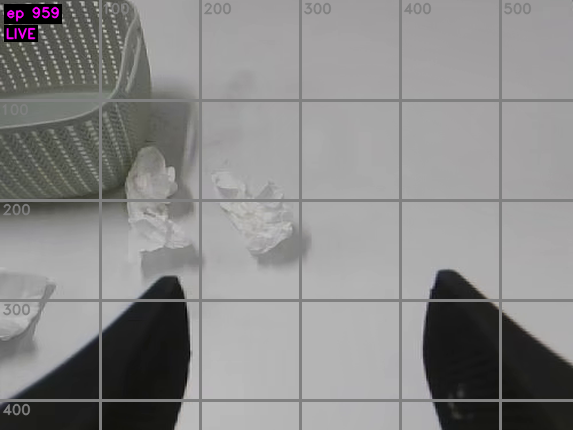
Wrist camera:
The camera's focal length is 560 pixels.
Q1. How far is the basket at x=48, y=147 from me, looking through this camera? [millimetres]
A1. ~374 mm

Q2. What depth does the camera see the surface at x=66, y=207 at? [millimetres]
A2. ~439 mm

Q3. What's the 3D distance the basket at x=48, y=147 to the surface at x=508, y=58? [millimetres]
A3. ~398 mm

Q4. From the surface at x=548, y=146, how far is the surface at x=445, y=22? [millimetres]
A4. ~184 mm

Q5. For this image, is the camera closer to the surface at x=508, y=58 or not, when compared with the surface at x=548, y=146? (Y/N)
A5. N

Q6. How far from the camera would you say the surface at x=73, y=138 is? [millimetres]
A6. ~372 mm

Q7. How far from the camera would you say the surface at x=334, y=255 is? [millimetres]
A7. ~397 mm

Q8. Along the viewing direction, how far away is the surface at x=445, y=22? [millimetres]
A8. ~551 mm

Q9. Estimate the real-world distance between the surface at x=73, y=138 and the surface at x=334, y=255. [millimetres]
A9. ~190 mm

